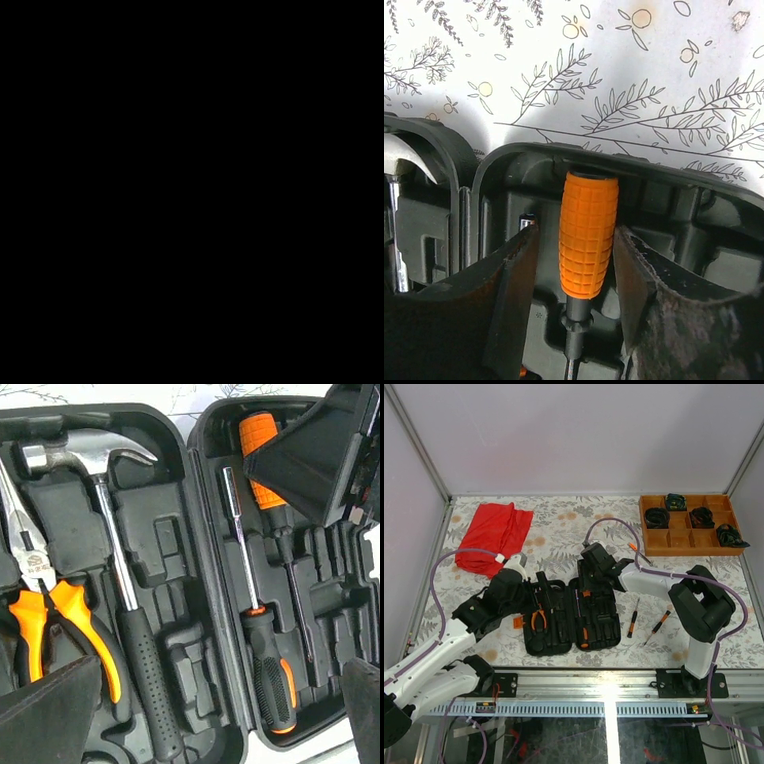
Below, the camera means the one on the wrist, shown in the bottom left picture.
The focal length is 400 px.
<question>How far forward must the end effector still travel before its fingertips draw even with the black-and-orange screwdriver at (266, 660)?</question>
<answer>0.079 m</answer>
<question>Relative to the hand, does the black-and-orange screwdriver at (266, 660) fall on the left or right?</question>
<answer>right</answer>
